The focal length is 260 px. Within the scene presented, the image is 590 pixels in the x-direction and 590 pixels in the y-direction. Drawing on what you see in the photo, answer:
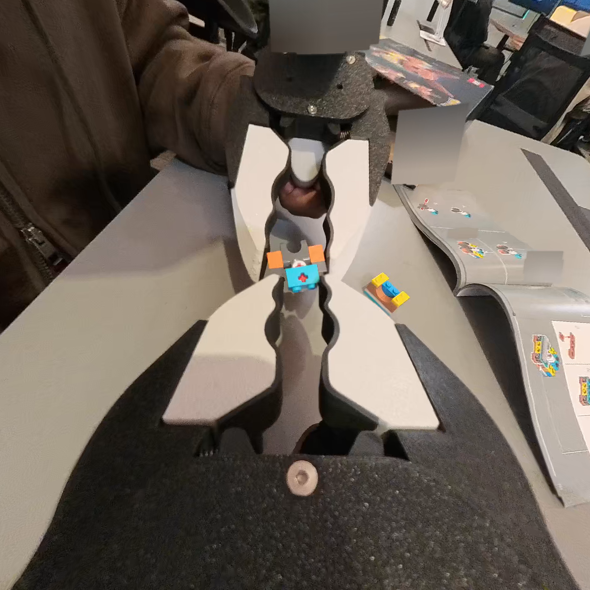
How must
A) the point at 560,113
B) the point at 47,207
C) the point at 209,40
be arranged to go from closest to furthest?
the point at 47,207 < the point at 209,40 < the point at 560,113

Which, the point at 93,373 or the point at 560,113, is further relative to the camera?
the point at 560,113

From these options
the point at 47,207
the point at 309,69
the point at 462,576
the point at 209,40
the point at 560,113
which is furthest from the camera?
the point at 560,113

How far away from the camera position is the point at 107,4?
206 mm

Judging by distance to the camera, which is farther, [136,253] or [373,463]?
[136,253]

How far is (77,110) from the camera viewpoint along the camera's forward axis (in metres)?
0.196

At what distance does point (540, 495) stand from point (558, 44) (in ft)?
7.717

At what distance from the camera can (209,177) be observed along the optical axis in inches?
11.44

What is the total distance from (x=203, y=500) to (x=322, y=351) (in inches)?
6.26

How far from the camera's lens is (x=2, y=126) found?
0.501 ft

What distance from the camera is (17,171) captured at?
16.5 cm

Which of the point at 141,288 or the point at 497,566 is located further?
the point at 141,288

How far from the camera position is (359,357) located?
0.081 m

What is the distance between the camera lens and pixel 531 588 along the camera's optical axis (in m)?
0.038

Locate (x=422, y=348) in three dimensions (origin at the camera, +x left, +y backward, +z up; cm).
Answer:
(-4.2, -8.5, -1.8)

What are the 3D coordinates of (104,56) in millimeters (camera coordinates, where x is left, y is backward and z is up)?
(153, -217, 193)

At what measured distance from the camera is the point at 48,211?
191 mm

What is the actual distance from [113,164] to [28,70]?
8.2 centimetres

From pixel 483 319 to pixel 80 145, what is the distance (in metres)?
0.378

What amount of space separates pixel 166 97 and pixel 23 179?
157 mm

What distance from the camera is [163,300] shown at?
19.9cm

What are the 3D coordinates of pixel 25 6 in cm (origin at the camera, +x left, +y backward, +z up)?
(15.2, -15.3, 16.3)

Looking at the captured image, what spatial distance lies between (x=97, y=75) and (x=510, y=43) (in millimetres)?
5397
